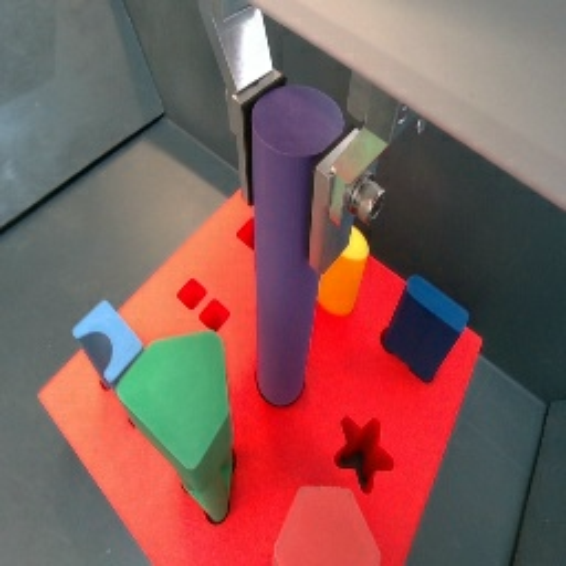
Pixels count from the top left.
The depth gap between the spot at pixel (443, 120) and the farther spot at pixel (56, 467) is 0.190 metres.
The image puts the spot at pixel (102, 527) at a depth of 0.240 metres.
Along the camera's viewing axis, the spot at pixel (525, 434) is 0.282 metres out.
